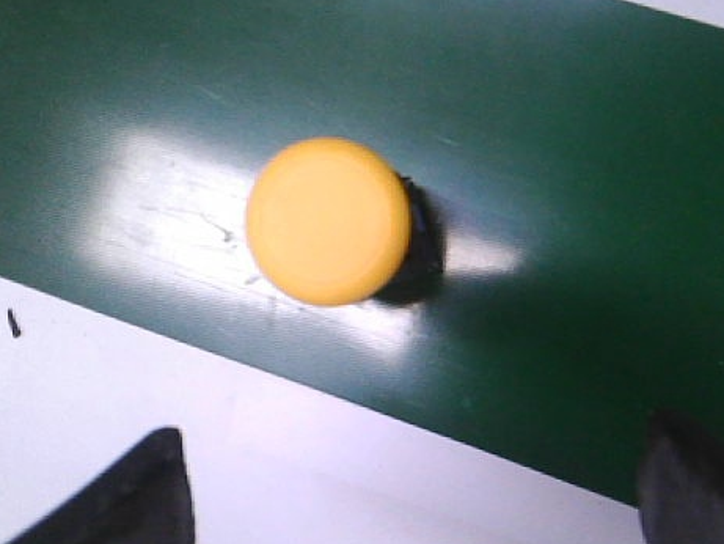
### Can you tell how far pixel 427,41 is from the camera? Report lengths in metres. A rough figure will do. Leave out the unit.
0.24

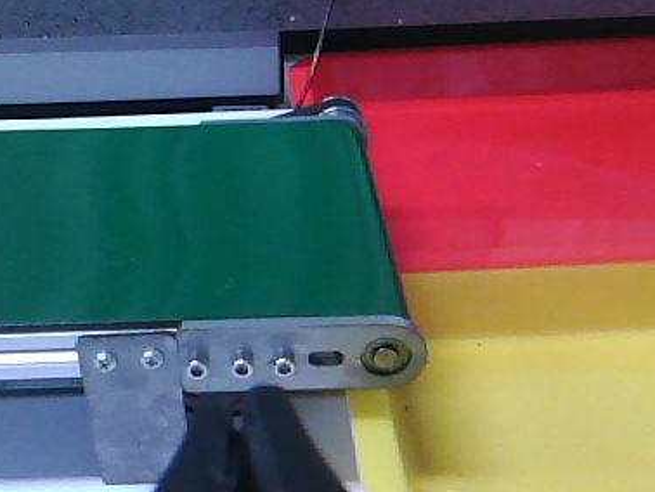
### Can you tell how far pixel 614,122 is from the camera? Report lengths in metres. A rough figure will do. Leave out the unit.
0.57

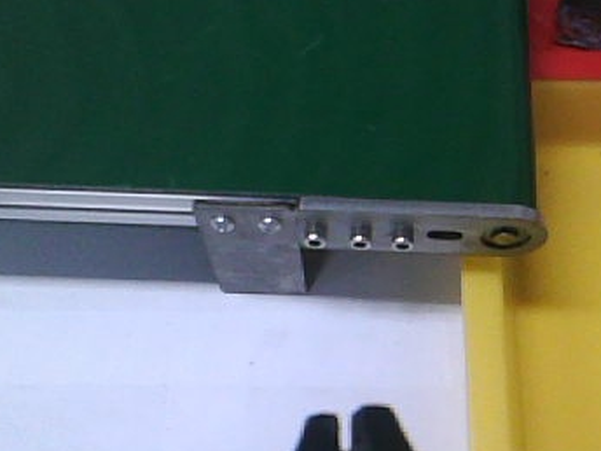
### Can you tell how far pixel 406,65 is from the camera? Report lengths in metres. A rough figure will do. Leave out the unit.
0.30

